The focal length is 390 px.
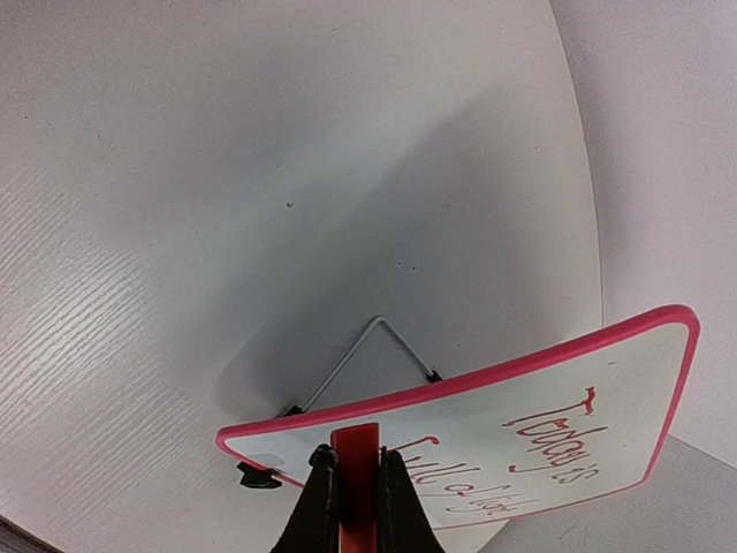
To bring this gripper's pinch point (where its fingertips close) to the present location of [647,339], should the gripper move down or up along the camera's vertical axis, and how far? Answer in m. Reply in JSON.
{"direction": "up", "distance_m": 0.025}

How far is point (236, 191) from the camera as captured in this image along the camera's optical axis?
22.5 cm

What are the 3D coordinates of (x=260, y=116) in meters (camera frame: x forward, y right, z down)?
(0.220, -0.058, -0.093)

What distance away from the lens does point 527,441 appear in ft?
0.650

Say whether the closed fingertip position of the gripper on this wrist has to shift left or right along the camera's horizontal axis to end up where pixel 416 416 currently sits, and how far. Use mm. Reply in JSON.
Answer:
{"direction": "right", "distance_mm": 28}

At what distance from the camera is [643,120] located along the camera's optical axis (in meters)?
0.363

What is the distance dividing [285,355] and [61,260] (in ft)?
0.535

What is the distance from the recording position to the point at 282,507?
0.311 m

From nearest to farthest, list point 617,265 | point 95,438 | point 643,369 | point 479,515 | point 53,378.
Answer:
point 643,369, point 53,378, point 95,438, point 479,515, point 617,265

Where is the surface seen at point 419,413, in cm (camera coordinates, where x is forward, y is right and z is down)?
(17.2, 2.9, 6.6)

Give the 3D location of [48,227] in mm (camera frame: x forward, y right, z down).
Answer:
(169, -169, -24)

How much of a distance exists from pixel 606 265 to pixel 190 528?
2.187ft

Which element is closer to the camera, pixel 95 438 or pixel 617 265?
pixel 95 438

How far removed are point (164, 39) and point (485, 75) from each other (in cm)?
26.2

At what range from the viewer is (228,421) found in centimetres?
26.1

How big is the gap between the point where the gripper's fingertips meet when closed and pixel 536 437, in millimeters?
149

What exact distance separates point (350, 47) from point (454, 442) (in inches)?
10.05

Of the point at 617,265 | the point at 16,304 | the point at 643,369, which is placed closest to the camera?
the point at 643,369

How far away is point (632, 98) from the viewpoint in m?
0.356

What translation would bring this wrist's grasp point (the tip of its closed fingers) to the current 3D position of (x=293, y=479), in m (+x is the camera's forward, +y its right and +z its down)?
(0.178, -0.049, 0.109)

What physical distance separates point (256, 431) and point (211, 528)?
0.553 ft

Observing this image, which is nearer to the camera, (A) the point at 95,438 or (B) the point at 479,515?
(A) the point at 95,438

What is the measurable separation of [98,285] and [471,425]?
21.8 centimetres

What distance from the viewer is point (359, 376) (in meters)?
0.315

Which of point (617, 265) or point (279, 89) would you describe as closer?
point (279, 89)

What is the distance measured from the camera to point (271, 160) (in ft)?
0.759

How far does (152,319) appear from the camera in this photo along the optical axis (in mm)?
215
